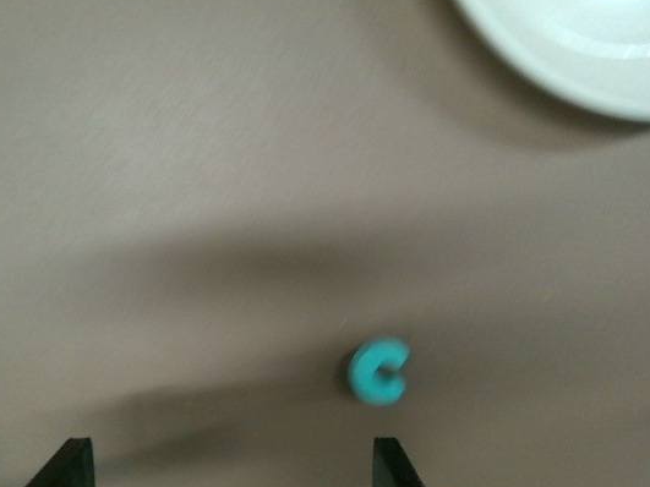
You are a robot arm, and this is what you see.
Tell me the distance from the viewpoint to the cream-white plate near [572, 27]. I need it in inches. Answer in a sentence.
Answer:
The z-distance from the camera to the cream-white plate is 7.3 inches.
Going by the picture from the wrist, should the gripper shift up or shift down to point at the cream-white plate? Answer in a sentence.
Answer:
To point straight at the cream-white plate, the robot's hand shifts in its camera picture up.
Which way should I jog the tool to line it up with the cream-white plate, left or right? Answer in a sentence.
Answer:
Relative to the gripper, the cream-white plate is on the right.
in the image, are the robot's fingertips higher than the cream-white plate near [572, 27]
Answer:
No.
